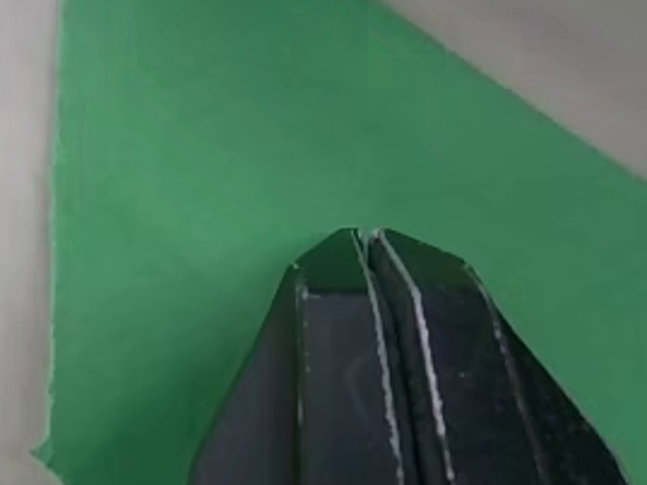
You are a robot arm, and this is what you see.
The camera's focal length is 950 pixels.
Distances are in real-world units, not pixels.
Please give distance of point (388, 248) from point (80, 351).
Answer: ~3.3 cm
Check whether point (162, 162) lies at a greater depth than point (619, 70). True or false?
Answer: false
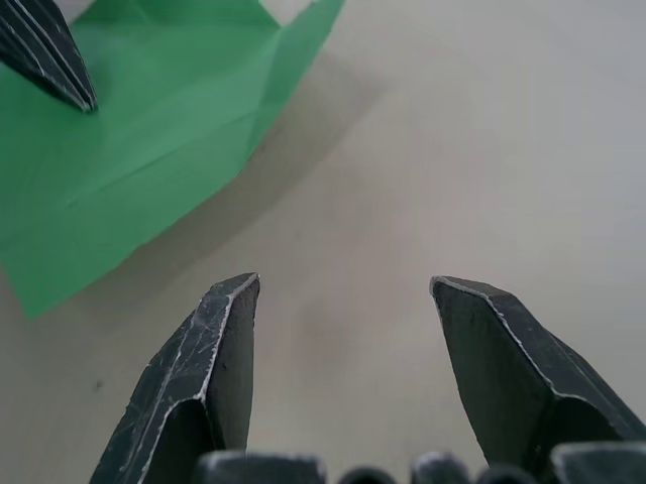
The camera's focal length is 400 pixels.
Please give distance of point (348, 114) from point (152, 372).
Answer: ~14.7 cm
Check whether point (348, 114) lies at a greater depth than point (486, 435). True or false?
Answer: true
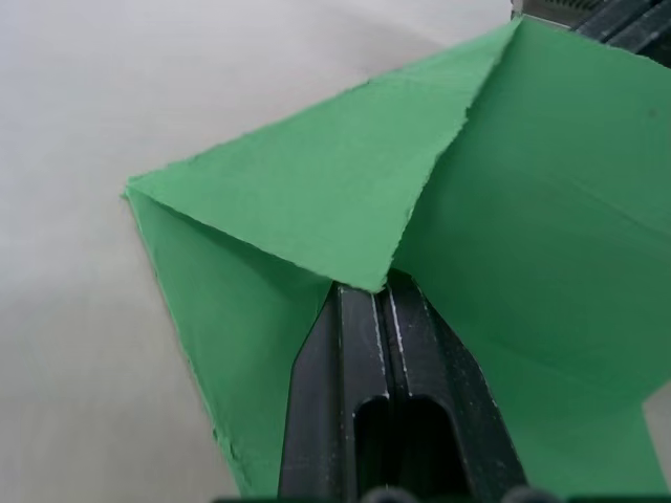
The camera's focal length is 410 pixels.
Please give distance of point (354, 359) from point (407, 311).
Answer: ~1.3 cm
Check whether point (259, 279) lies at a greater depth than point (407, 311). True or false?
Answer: true
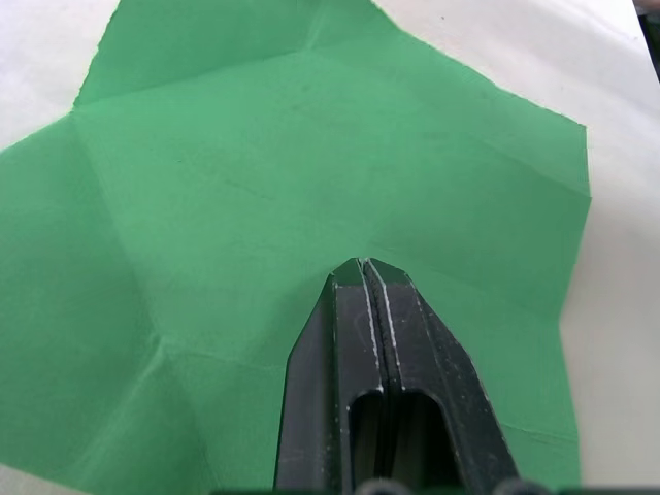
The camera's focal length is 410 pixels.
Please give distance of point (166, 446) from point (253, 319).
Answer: ~3.0 cm
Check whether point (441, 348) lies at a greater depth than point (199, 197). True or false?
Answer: false
